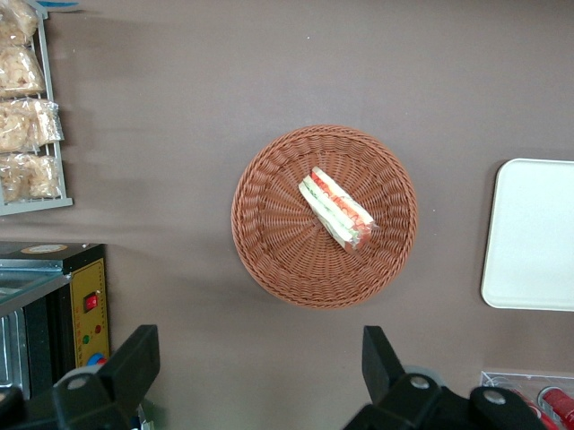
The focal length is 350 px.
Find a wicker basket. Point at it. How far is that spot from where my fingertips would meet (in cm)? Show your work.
Where the fingertips would meet: pixel (263, 331), depth ≈ 16.3 cm
Wicker basket: pixel (269, 233), depth ≈ 59.4 cm
Ahead = object depth - fingertip depth = 59.4 - 16.3 = 43.1 cm
Right of the fingertips ≈ -2.2 cm
Down from the fingertips ≈ -2.9 cm
Straight-line distance = sqrt(ahead^2 + right^2 + down^2) = sqrt(43.1^2 + (-2.2)^2 + (-2.9)^2) = 43.3 cm
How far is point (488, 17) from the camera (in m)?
0.56
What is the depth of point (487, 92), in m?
0.57
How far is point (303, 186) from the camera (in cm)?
57.0
